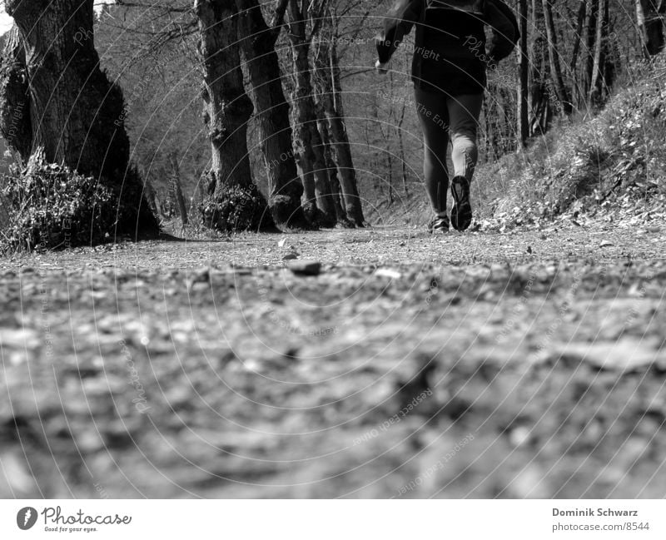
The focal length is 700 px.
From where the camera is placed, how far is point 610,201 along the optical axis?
25.0 feet

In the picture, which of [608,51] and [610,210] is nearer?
[610,210]

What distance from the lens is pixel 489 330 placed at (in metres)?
1.98

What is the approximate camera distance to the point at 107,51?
1316 cm

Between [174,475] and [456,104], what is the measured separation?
17.0 feet

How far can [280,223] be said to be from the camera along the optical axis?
43.6 ft

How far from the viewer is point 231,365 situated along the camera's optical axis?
5.72 feet

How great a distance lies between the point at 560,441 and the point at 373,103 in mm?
26610

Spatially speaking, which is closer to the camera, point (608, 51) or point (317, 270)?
point (317, 270)

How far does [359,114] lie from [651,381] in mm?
28629

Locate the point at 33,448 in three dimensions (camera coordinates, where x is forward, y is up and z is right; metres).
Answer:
(1.41, -0.36, -0.61)

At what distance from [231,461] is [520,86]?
1530 centimetres

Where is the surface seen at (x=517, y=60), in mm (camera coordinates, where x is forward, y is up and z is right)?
(16188, 4862, 4273)

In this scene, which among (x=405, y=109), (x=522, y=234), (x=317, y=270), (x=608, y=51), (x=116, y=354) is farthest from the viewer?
(x=405, y=109)

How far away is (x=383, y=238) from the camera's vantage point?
719cm

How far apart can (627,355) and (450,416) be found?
0.56 metres

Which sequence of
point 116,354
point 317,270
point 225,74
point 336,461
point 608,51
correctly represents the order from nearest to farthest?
1. point 336,461
2. point 116,354
3. point 317,270
4. point 225,74
5. point 608,51

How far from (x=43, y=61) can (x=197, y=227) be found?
142 inches

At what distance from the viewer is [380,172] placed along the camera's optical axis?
133ft

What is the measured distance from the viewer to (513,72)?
21.8 metres

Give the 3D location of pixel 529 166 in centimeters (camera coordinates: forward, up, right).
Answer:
(1173, 173, 331)

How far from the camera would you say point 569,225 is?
722cm

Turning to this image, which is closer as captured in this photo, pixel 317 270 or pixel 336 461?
pixel 336 461
